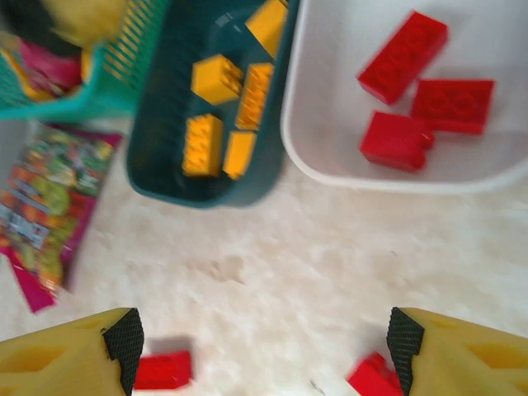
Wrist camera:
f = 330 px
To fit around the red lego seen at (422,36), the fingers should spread 3.4 cm.
